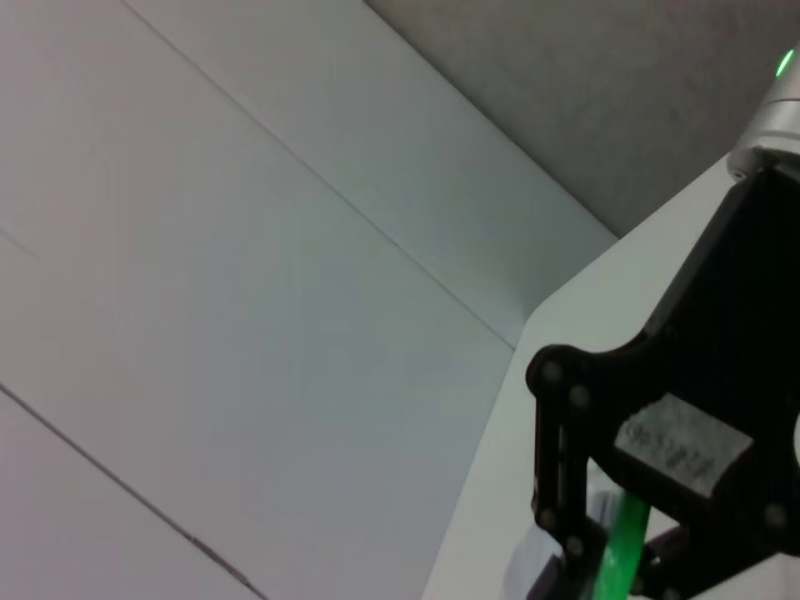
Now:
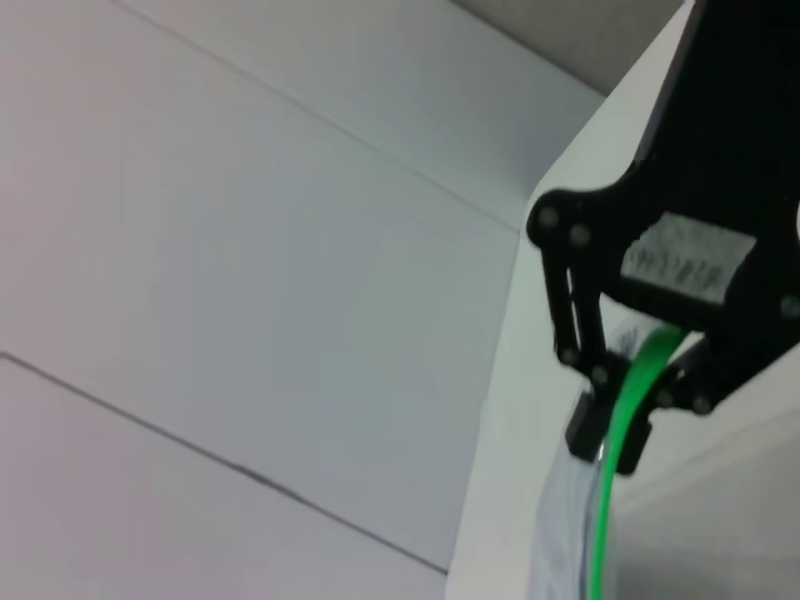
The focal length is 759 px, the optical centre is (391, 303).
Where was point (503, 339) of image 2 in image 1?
[479, 453]
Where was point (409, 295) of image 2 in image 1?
[396, 391]
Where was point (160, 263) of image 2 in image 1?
[159, 311]
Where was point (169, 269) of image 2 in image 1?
[166, 319]
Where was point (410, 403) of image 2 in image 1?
[377, 502]
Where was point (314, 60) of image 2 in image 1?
[347, 145]
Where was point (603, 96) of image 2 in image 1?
[613, 237]
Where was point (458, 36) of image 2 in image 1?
[485, 150]
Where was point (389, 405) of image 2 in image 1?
[356, 501]
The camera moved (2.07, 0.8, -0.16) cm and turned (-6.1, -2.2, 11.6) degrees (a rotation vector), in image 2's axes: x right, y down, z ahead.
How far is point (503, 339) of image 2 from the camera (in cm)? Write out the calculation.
In image 1: (479, 453)
Lens distortion: small
Without the rotation = (479, 453) rotated by (6.1, 2.2, -11.6) degrees = (527, 348)
Shift in x = 527 - 503 = 24 px
Pixels from centre = 527 - 391 = 136 px
Depth = (focal length × move right - pixels from centre × move ahead) / shift = (759 × 2.07 - 136 × (-0.16)) / 24 = (1571.13 - (-21.76)) / 24 = 1592.89 / 24 = 66.4 cm
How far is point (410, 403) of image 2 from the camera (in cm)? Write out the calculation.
In image 1: (377, 502)
Lens distortion: small
Without the rotation = (377, 502) rotated by (6.1, 2.2, -11.6) degrees = (437, 414)
Shift in x = 437 - 410 = 27 px
Pixels from centre = 437 - 391 = 46 px
Depth = (focal length × move right - pixels from centre × move ahead) / shift = (759 × 2.07 - 46 × (-0.16)) / 27 = (1571.13 - (-7.36)) / 27 = 1578.49 / 27 = 58.5 cm
